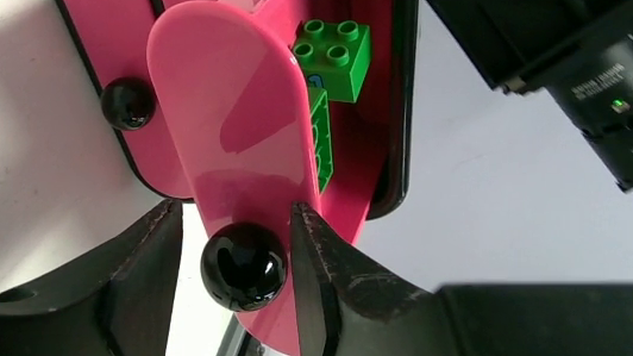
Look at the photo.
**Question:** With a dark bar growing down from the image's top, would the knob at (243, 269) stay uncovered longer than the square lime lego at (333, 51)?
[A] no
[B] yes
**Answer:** [B] yes

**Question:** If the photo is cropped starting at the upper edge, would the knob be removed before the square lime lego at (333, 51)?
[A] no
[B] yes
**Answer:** [A] no

